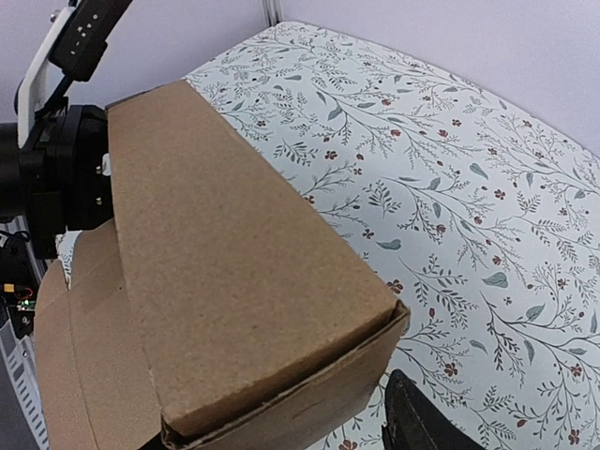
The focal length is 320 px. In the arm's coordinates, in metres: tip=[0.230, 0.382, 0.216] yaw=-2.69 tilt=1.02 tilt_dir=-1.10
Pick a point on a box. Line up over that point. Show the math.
Box: pixel (219, 314)
Spot straight below the gripper: (305, 387)
Offset right in the picture ≈ -0.015 m
Offset up in the picture ≈ 0.011 m
Picture right, in the arm's axes = (cos(yaw), sin(yaw)) = (cos(-2.69), sin(-2.69)) = (-0.900, -0.436)
Picture up, in the arm's axes = (-sin(yaw), cos(yaw)) = (0.436, -0.900)
Move = offset right × picture right + offset up × picture up = -0.015 × (-0.900, -0.436) + 0.011 × (0.436, -0.900) = (0.018, -0.003) m
New position = tip + move = (0.230, 0.382) + (0.018, -0.003) = (0.248, 0.379) m
Length of the move = √(0.018² + (-0.003)²) = 0.018 m
Lined up to begin with (within 0.02 m)? 0.018 < 0.02, so yes
